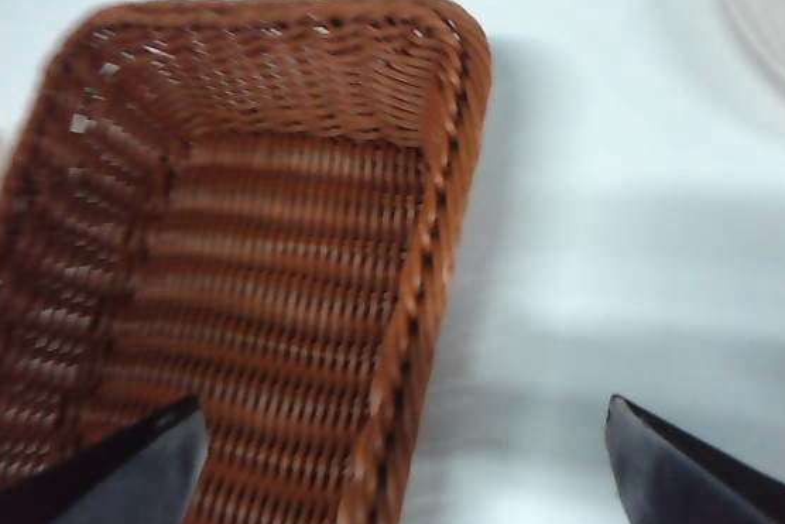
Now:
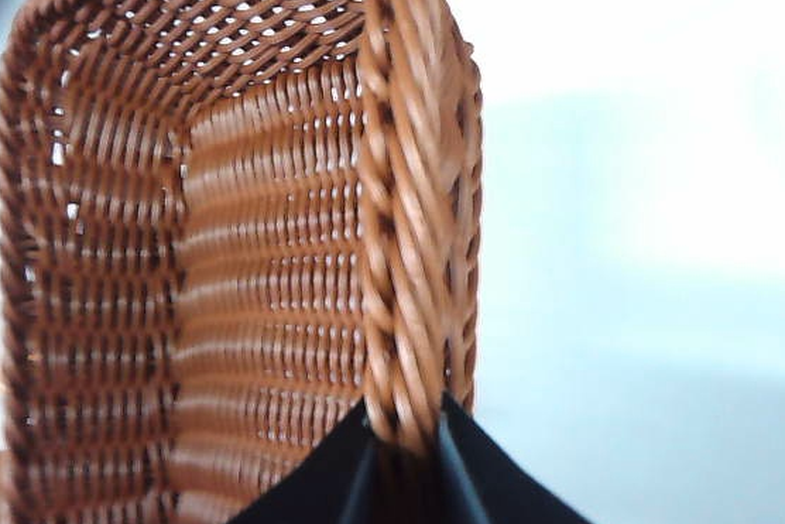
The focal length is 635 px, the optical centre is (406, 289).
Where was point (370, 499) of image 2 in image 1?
on the gripper
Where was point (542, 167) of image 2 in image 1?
hidden
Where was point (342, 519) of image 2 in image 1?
on the gripper
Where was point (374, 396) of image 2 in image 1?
moved
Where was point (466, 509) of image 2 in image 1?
on the gripper
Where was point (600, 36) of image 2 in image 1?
out of view
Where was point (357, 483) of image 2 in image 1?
on the gripper
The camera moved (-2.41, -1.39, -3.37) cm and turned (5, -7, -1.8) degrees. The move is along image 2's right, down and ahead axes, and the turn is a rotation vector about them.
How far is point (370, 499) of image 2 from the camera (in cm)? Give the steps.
Same point in image 1: it moves with the camera, so can't triangulate
Depth ≈ 10.9 cm
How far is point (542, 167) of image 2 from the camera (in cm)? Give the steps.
Same point in image 1: hidden, so can't triangulate
Depth ≈ 32.8 cm
